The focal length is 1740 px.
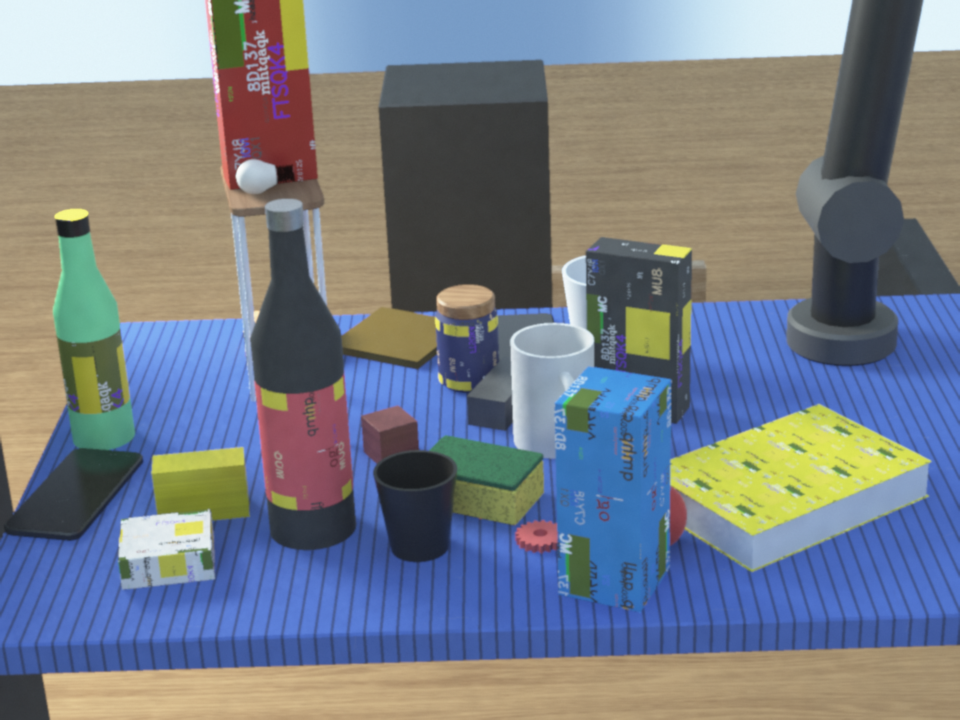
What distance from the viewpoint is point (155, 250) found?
4584 mm

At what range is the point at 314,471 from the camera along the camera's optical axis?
57.59 inches

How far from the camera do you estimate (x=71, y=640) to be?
1384 millimetres

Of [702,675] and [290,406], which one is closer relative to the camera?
[290,406]

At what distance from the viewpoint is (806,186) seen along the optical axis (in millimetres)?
1770

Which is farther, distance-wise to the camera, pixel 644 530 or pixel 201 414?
pixel 201 414

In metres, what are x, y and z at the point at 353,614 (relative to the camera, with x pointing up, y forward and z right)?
(-0.205, 1.402, -0.102)

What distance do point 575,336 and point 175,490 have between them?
401 millimetres

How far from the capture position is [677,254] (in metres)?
1.626

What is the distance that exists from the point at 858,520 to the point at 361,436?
483mm

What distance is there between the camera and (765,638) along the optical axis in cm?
137.8

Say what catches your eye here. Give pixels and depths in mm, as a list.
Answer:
- gear (537,536): 1486 mm
- block (389,433): 1610 mm

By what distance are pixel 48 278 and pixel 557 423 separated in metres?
3.308

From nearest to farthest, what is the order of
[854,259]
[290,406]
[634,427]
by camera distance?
[634,427], [290,406], [854,259]

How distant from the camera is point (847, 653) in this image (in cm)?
282.4

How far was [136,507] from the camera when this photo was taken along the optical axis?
1573 mm

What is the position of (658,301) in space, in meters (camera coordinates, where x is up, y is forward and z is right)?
(0.055, 1.633, 0.168)

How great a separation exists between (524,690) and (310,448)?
1.406 meters
